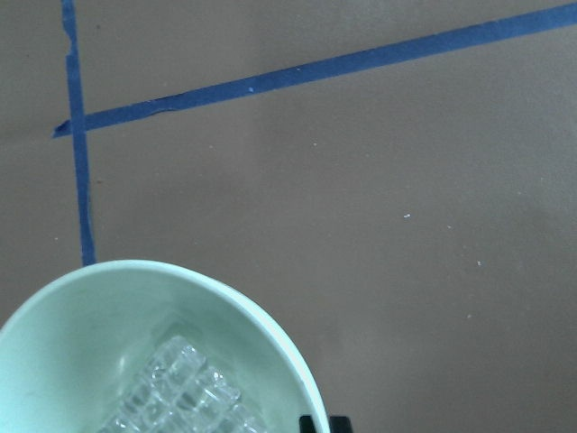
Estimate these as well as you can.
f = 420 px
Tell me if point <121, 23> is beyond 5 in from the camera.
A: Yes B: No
A
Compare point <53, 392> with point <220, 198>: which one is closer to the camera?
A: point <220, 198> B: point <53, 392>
B
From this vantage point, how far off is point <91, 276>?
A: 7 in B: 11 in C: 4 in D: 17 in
A
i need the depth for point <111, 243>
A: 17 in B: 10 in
B
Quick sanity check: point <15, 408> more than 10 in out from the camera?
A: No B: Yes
A
